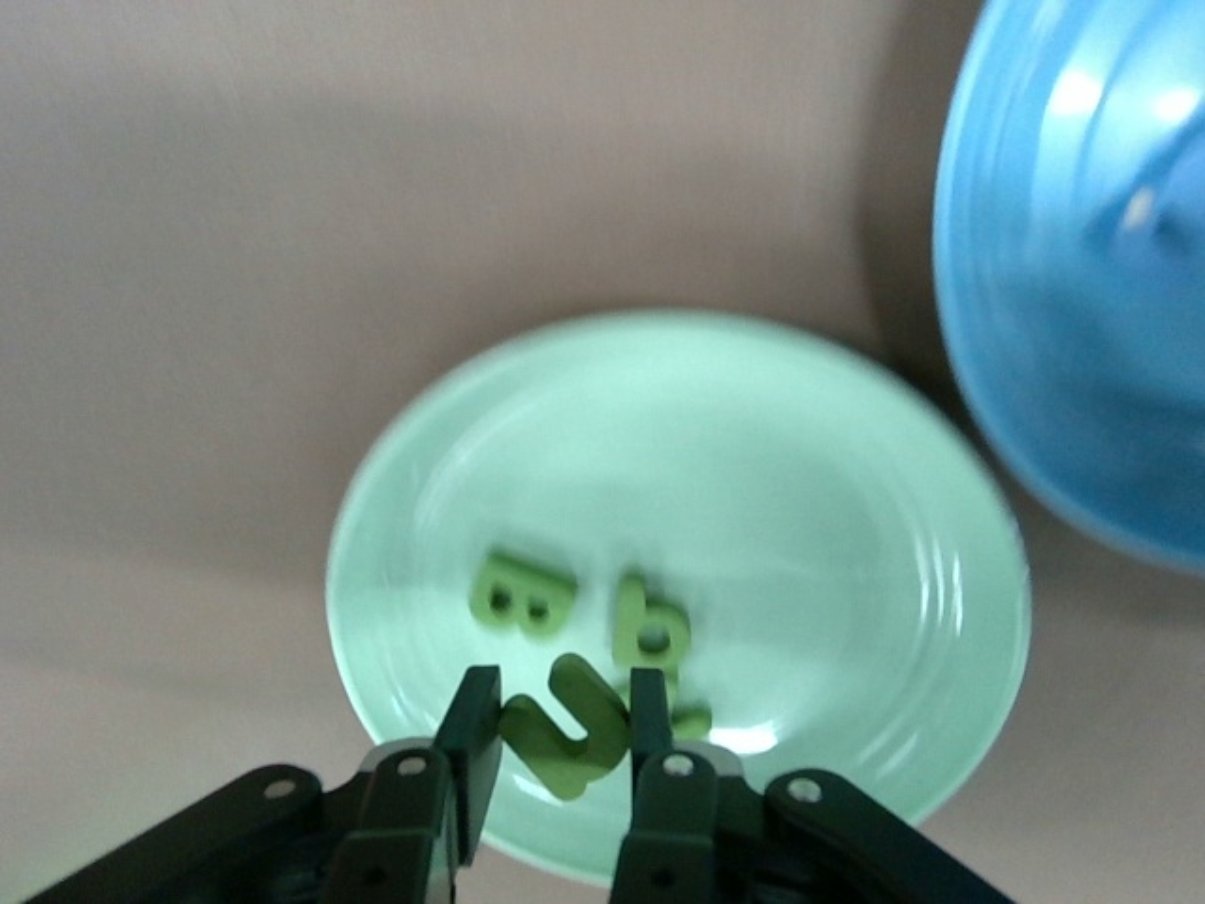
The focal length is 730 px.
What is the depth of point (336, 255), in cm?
20.0
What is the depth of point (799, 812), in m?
0.105
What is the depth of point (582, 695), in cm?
15.1
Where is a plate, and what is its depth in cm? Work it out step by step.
Location: (725, 460)
Edges: (346, 498), (1028, 599)
Size in pixels = √((1028 − 346)² + (599 − 498)²) = 689 px
Real size ≈ 18.2 cm
Distance from the camera = focal length × real size / size in pixels = 730 × 18.2 / 689 = 19.3 cm
